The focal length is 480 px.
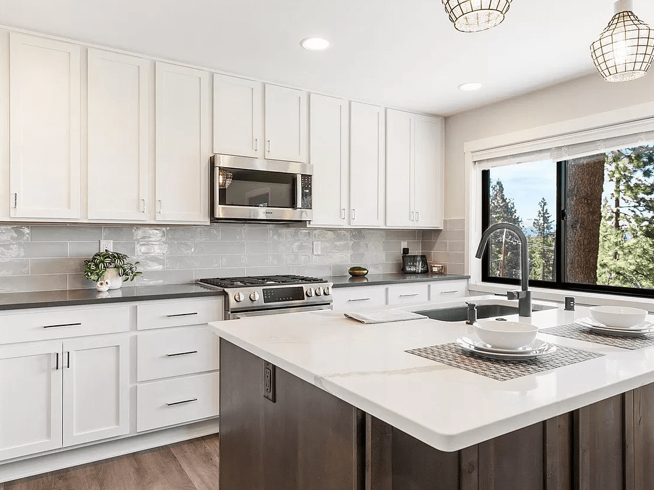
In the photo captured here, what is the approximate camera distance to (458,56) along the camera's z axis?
299 centimetres

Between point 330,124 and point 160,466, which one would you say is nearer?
point 160,466

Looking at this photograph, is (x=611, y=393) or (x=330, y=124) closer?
(x=611, y=393)

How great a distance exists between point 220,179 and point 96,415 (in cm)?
158

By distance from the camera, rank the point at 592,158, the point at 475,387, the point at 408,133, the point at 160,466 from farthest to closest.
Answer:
the point at 408,133 → the point at 592,158 → the point at 160,466 → the point at 475,387

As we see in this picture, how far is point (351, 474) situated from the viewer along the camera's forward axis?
3.73 ft

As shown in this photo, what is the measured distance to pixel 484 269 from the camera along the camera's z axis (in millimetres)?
4320

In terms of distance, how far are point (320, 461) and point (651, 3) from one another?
8.57ft

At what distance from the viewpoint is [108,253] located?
10.1ft

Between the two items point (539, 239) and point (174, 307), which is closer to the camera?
point (174, 307)

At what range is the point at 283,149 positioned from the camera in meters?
3.59

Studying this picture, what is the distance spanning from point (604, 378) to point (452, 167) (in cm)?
354

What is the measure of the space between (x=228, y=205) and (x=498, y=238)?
2395 millimetres

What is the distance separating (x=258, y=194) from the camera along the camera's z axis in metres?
3.42

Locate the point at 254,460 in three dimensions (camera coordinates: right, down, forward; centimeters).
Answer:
(-24, 72, 162)

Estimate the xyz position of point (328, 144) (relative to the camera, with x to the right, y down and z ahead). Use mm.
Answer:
(10, -797, 3816)

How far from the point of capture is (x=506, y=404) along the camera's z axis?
0.96m

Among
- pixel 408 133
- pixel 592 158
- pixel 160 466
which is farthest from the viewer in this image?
pixel 408 133

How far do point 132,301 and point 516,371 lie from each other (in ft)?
7.26

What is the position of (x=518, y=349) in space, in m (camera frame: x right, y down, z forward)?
(0.52, 0.29, 1.31)

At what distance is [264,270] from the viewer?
152 inches

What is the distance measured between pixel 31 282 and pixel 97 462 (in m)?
1.15

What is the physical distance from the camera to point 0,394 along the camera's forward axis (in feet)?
7.93
